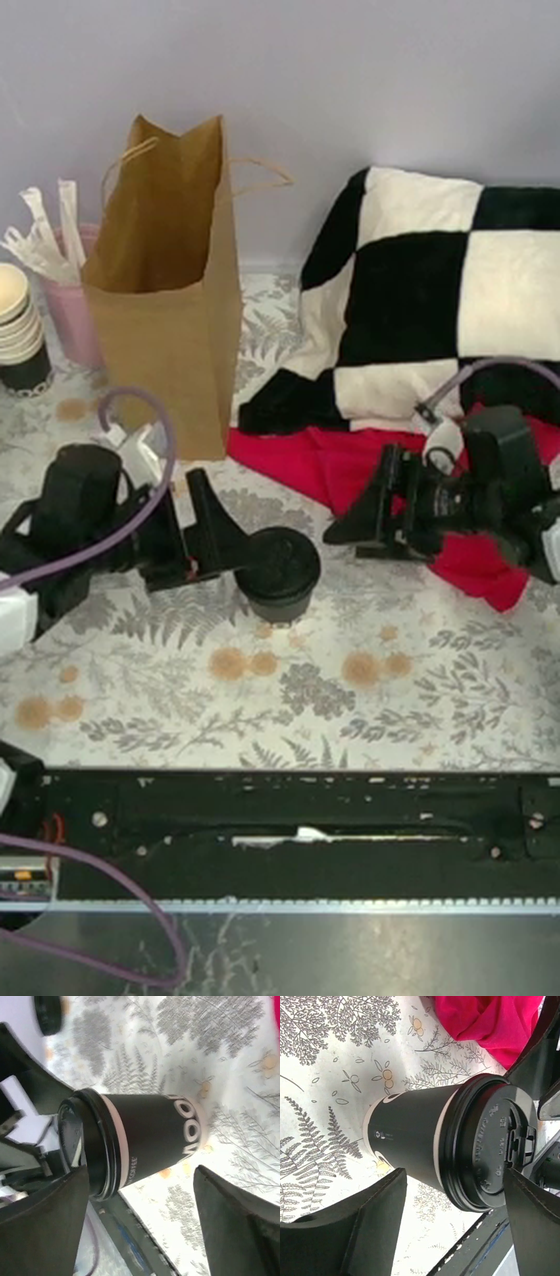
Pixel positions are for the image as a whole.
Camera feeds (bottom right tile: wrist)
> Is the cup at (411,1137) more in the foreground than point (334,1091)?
Yes.
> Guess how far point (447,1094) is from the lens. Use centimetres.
About 14.4 centimetres.
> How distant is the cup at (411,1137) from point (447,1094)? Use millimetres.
approx 34 millimetres
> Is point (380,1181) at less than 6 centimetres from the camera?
No.
